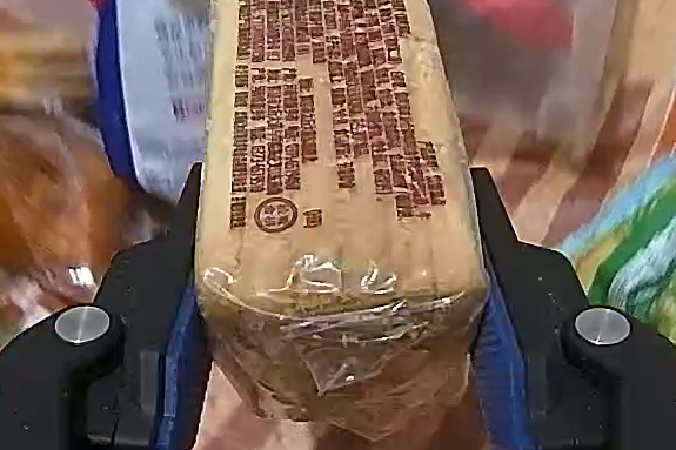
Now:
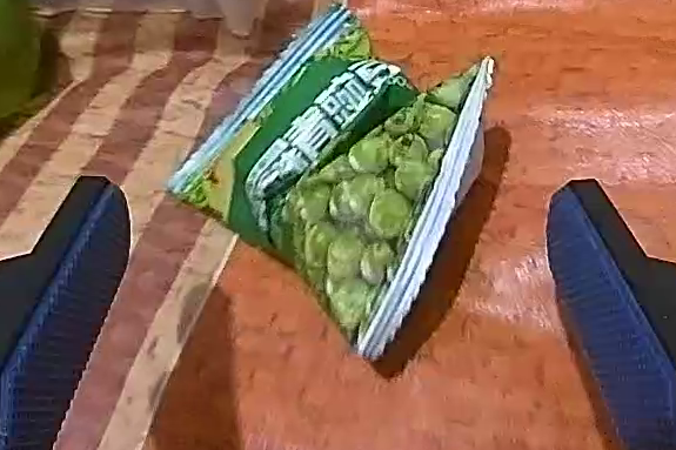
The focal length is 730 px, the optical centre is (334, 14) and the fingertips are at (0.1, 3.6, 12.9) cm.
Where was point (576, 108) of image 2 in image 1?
out of view
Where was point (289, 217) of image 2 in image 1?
[657, 312]
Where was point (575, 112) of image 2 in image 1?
out of view
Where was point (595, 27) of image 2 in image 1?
out of view
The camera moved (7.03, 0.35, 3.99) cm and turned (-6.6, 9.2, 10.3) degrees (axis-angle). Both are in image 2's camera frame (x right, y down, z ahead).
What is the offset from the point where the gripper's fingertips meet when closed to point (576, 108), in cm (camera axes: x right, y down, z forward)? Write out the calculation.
Match in image 1: out of view, so can't triangulate
Estimated depth ≈ 15.6 cm
Right of the camera ≈ 5.4 cm
Down from the camera ≈ 2.1 cm
From the fingertips = (right, down, depth) − fingertips = (5.4, 2.1, 15.6) − (0.1, 3.6, 12.9) = (5.3, -1.5, 2.7) cm
Between the fingers? no
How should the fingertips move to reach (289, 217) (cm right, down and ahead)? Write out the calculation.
Match in image 1: (657, 312)
Lens distortion: too large to triangulate
Estimated depth ≈ 13.1 cm
Right of the camera ≈ -0.8 cm
Down from the camera ≈ 3.8 cm
From the fingertips = (right, down, depth) − fingertips = (-0.8, 3.8, 13.1) − (0.1, 3.6, 12.9) = (-0.9, 0.2, 0.2) cm
Between the fingers? yes
